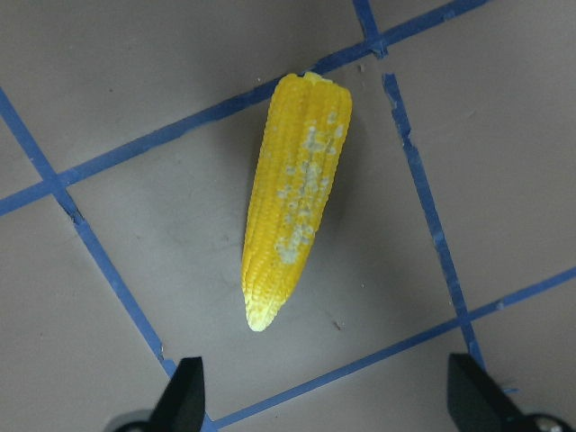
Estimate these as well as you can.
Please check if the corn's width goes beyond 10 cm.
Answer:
Nope.
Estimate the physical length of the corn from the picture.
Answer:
17.9 cm.
